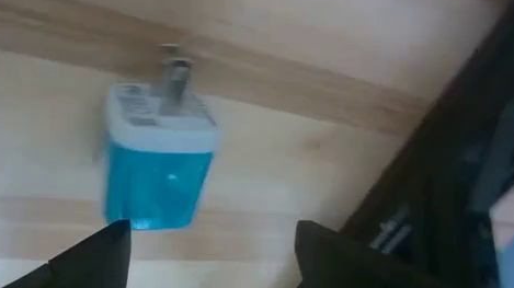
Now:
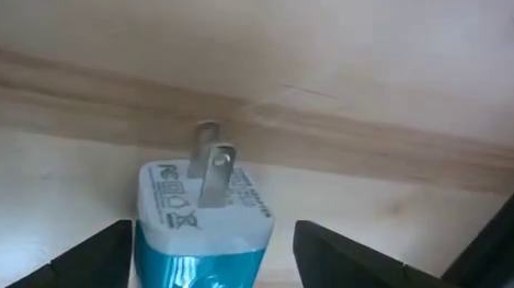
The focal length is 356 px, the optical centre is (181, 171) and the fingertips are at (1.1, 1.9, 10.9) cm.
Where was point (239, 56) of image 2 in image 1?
out of view
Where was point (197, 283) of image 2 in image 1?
[155, 175]
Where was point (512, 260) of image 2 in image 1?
[405, 194]
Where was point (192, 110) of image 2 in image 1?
[148, 37]
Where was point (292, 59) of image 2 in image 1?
out of view
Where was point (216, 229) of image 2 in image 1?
[172, 131]
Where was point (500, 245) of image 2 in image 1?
[397, 181]
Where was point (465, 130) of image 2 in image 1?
[370, 75]
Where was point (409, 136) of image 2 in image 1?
[324, 76]
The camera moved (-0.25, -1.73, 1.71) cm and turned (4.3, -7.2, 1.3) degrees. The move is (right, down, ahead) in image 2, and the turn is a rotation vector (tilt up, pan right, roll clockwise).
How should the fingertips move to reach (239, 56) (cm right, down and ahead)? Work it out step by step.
Match in image 1: out of view, so can't triangulate
Depth ≈ 9.5 cm
Right of the camera = (x − centre x) × depth / focal length = (239 − 181) × 9.5 / 356 = 1.5 cm
Down from the camera = (y − centre y) × depth / focal length = (56 − 171) × 9.5 / 356 = -3.1 cm
From the fingertips = (right, down, depth) − fingertips = (1.5, -3.1, 9.5) − (1.1, 1.9, 10.9) = (0.4, -5.0, -1.4) cm
Is that point where the fingertips would close? no
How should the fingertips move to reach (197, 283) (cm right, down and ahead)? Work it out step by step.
Match in image 1: (155, 175)
Lens distortion: small
With the camera's turn undone = (155, 175) rotated by (-4.3, 7.2, -1.3) degrees = (200, 202)
Shift in y = 202 − 283 = -81 px
Pixels from centre = 202 − 171 = 31 px
Depth = (focal length × move down − pixels from centre × move ahead) / shift = (356 × (-1.73) − 31 × 1.71) / (-81) = (-615.88 − 53.01) / (-81) = -668.89 / (-81) = 8.3 cm
Right of the camera = (x − centre x) × depth / focal length = (197 − 181) × 8.3 / 356 = 0.4 cm
Down from the camera = (y − centre y) × depth / focal length = (283 − 171) × 8.3 / 356 = 2.6 cm
From the fingertips = (right, down, depth) − fingertips = (0.4, 2.6, 8.3) − (1.1, 1.9, 10.9) = (-0.7, 0.7, -2.6) cm
Is that point where the fingertips would close? maybe
